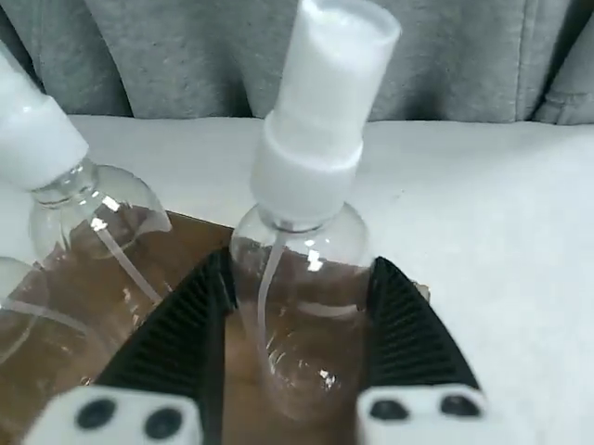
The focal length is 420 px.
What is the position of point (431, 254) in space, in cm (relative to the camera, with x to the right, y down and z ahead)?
(6.7, 1.7, 22.6)

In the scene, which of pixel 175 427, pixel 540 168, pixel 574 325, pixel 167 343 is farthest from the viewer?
pixel 540 168

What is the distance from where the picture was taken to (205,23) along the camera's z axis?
256 millimetres

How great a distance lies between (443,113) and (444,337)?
8.36 inches

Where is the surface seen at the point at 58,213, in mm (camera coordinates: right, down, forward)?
(-76, -3, 128)

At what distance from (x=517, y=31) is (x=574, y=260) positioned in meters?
0.126

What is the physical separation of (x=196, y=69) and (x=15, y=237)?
160mm

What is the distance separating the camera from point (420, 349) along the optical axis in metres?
0.093

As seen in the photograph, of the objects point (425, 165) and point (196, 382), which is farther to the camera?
point (425, 165)

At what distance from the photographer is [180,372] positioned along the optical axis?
87 millimetres

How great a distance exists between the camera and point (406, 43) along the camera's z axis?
0.782 feet

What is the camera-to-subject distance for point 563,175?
25.4cm

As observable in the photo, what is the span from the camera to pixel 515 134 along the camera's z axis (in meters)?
0.281

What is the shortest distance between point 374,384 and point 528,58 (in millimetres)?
230

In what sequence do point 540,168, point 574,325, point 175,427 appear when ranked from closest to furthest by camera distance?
point 175,427, point 574,325, point 540,168

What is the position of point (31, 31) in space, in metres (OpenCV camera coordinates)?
(-0.195, -0.136, 0.295)

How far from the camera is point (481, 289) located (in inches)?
8.21

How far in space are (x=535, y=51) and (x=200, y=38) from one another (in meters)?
0.201

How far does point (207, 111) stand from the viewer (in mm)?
322

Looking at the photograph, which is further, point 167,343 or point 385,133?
point 385,133

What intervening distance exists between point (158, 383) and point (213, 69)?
0.815ft

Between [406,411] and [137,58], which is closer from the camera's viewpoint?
[406,411]

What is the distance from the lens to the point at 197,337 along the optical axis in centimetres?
9.9
